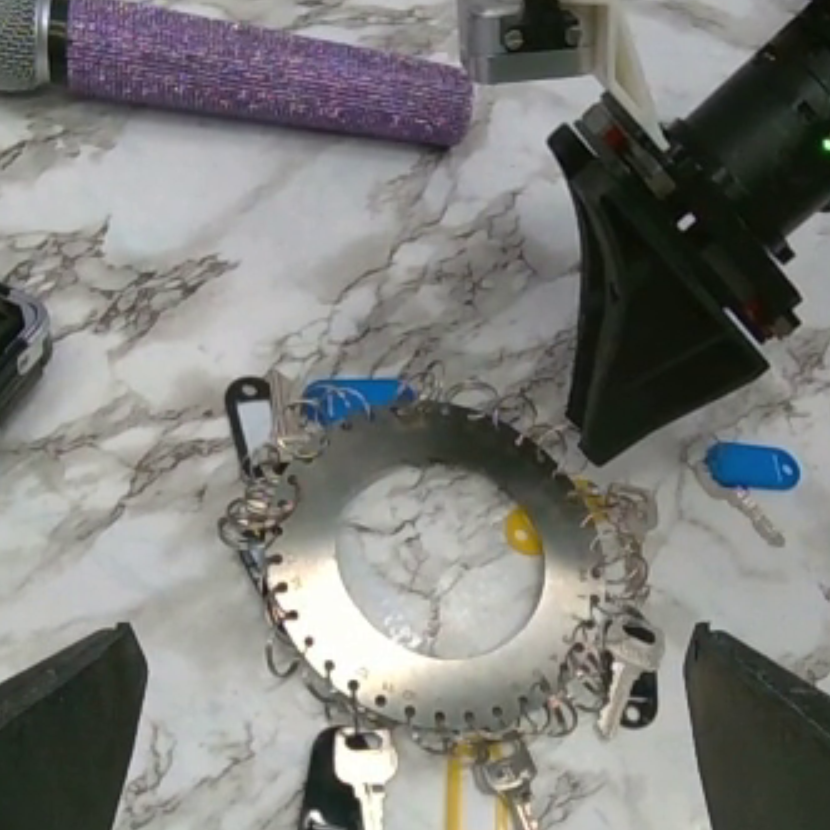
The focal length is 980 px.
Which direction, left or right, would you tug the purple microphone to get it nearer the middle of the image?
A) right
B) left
A

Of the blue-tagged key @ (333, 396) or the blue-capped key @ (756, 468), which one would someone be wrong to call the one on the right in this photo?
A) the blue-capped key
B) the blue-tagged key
B

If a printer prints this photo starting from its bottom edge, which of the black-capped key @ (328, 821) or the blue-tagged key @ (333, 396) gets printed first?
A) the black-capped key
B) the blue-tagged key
A

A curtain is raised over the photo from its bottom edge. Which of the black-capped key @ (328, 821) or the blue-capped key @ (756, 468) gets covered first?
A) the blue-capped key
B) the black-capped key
B

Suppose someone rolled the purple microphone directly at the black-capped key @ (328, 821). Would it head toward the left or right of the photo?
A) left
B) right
B

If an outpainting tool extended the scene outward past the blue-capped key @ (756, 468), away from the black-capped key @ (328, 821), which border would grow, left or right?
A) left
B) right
B

